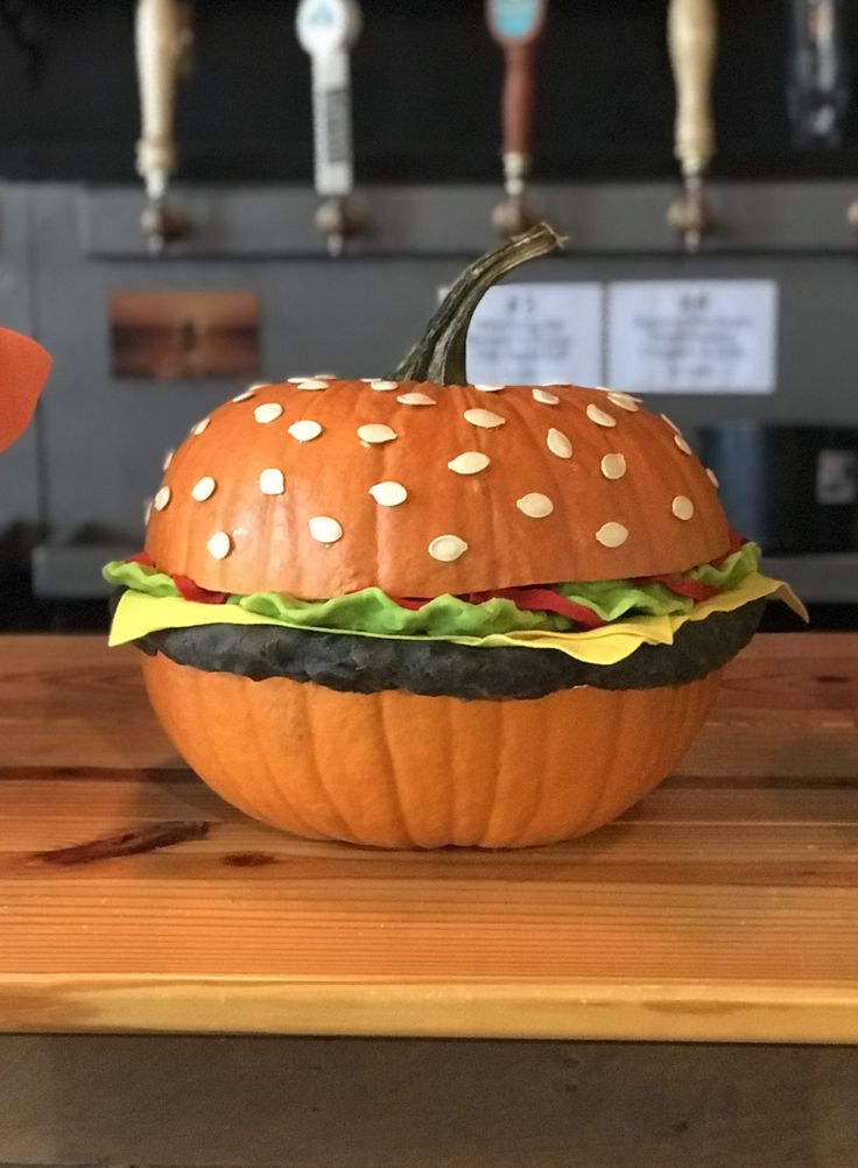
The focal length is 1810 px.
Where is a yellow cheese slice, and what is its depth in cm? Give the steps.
Location: (577, 647)
Edge pixels: (114, 624), (806, 619)
Size in pixels = √((806 − 114)² + (624 − 619)²) = 692 px
Real size ≈ 32.5 cm
Depth = focal length × real size ÷ size in pixels = 1810 × 32.5 ÷ 692 = 85.0 cm
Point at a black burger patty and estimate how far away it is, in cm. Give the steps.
Location: (449, 661)
Edge pixels: (135, 642), (729, 656)
Size in pixels = √((729 − 135)² + (656 − 642)²) = 594 px
Real size ≈ 27.3 cm
Depth = focal length × real size ÷ size in pixels = 1810 × 27.3 ÷ 594 = 83.2 cm
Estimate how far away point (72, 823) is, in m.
0.93
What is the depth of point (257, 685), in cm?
85.8
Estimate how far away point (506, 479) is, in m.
0.85
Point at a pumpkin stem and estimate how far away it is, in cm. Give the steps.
Location: (463, 308)
Edge pixels: (410, 380), (540, 223)
Size in pixels = √((540 − 410)² + (380 − 223)²) = 204 px
Real size ≈ 10.3 cm
Depth = focal length × real size ÷ size in pixels = 1810 × 10.3 ÷ 204 = 91.4 cm
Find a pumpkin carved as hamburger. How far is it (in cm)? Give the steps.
Location: (437, 599)
Edge pixels: (114, 618), (782, 590)
Size in pixels = √((782 − 114)² + (618 − 590)²) = 669 px
Real size ≈ 31.7 cm
Depth = focal length × real size ÷ size in pixels = 1810 × 31.7 ÷ 669 = 85.8 cm
